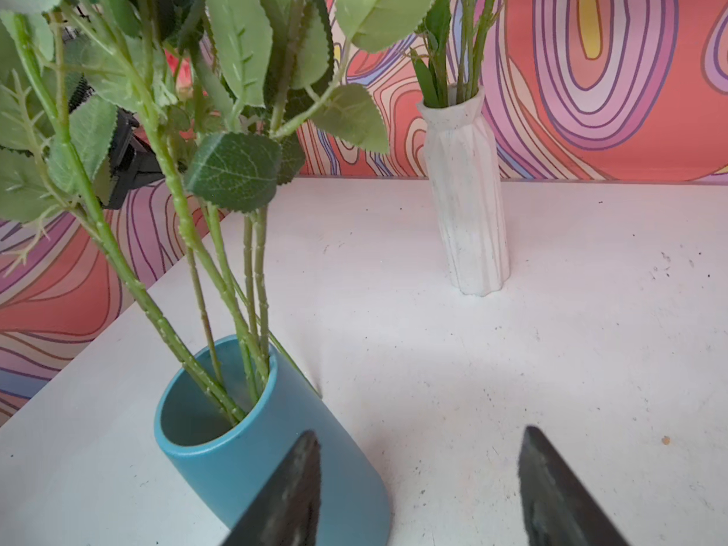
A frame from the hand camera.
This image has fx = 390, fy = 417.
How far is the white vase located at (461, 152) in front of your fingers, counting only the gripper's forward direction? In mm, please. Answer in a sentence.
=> Counting only the direction the gripper points, the white vase located at (461, 152) is ahead of the jaw tips by 337 mm.
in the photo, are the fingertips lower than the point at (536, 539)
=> No.
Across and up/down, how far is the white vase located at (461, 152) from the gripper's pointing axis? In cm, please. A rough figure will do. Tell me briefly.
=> You'd move 4 cm to the right and 3 cm down.
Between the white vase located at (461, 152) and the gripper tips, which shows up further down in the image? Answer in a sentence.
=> The gripper tips are further down in the image.
